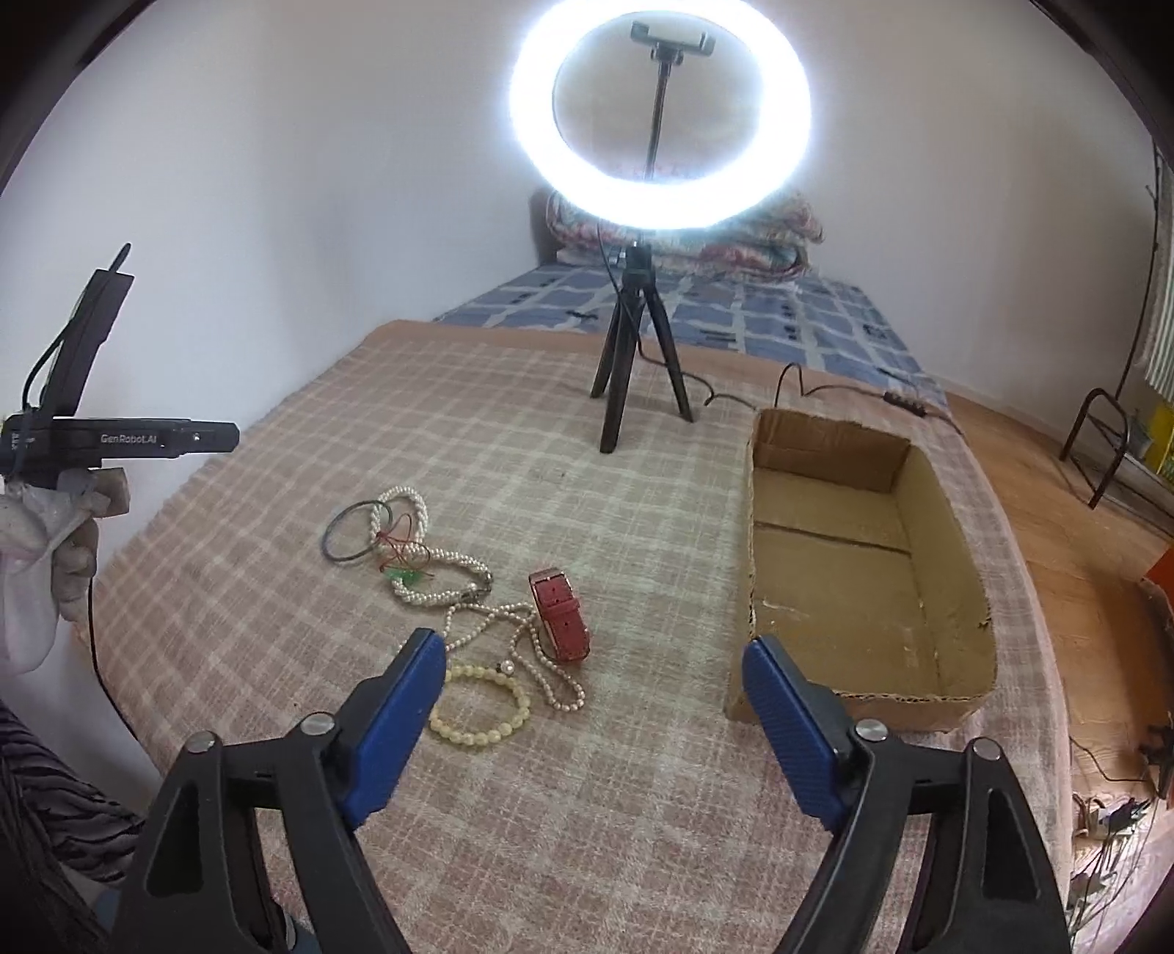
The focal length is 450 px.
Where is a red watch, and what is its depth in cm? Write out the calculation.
Position in the image: (556, 601)
Edges: (545, 569), (577, 661)
Span in the image = sqrt((577 - 545)^2 + (661 - 569)^2) = 97 px
Real span ≈ 5.5 cm
Distance from the camera = focal length * real span / span in the image = 450 * 5.5 / 97 = 25.5 cm
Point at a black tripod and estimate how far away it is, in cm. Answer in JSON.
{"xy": [637, 282], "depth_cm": 38.2}
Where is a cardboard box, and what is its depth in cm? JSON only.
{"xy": [862, 574], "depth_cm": 30.4}
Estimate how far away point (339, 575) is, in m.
0.319
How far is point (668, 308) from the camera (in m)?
0.845
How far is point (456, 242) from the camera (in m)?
0.831
